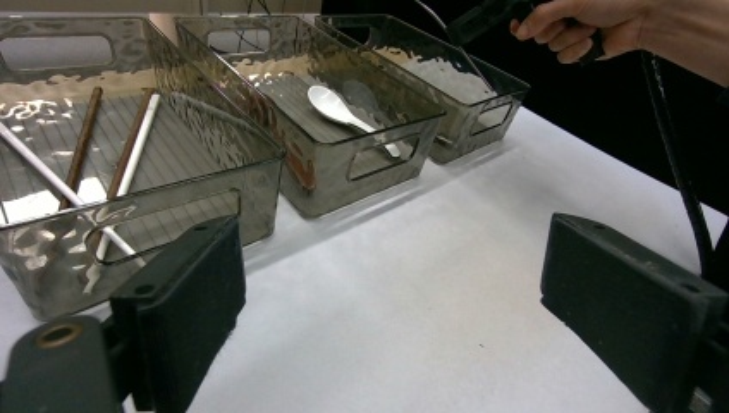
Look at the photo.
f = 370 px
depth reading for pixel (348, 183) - 31 cm
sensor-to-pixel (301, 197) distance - 31 cm
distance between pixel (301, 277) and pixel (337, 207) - 8 cm
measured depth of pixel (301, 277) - 27 cm
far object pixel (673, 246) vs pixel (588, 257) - pixel (673, 246)
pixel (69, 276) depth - 19 cm
